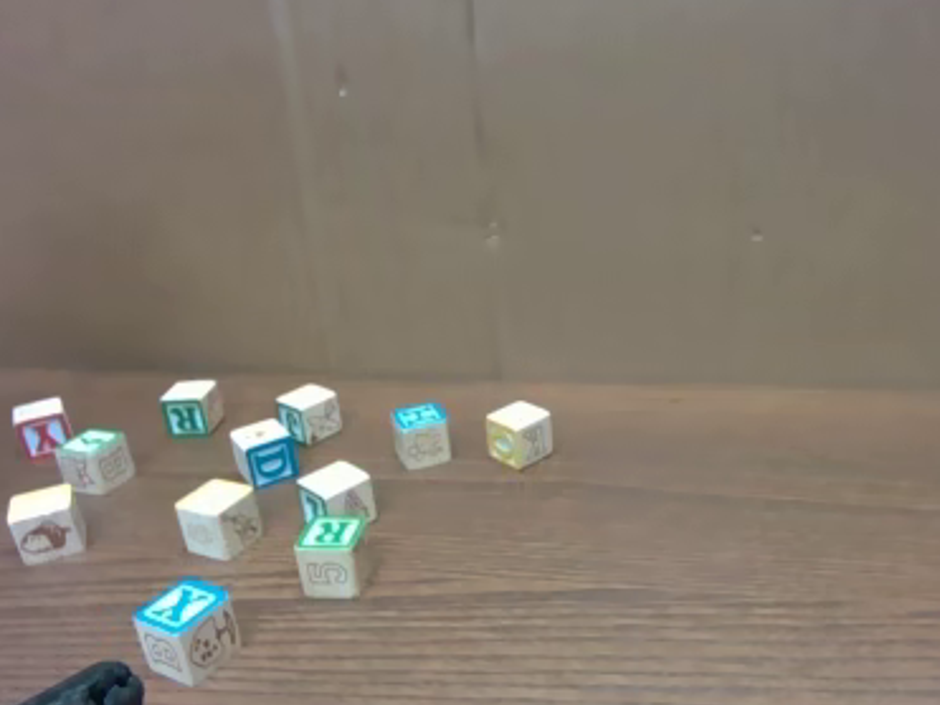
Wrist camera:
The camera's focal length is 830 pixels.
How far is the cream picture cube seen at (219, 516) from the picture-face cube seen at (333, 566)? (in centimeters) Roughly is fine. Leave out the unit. 8
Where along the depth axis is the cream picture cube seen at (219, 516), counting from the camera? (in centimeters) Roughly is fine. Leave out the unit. 43
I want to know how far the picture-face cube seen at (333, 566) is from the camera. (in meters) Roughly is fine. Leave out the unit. 0.40
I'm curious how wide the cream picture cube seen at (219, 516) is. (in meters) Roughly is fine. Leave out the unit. 0.04
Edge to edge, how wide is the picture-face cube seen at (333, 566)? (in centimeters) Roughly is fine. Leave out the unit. 3
